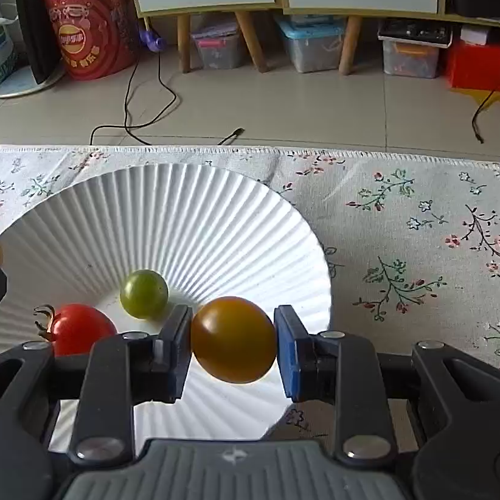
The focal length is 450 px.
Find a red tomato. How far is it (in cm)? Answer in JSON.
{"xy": [80, 327], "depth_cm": 21.1}
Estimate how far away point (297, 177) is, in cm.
32.5
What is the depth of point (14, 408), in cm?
6.1
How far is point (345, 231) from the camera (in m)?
0.286
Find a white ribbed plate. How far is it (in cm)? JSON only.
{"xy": [175, 211], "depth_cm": 27.9}
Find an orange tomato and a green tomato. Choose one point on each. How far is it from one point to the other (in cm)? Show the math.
Orange tomato: pixel (232, 339), depth ≈ 13.3 cm
Green tomato: pixel (144, 292), depth ≈ 23.8 cm
Offset in the image plane ≈ 4.7 cm
Depth offset = 23.8 - 13.3 = 10.5 cm
Distance = sqrt(offset in the image plane^2 + depth offset^2) = sqrt(4.7^2 + 10.5^2) = 11.5 cm
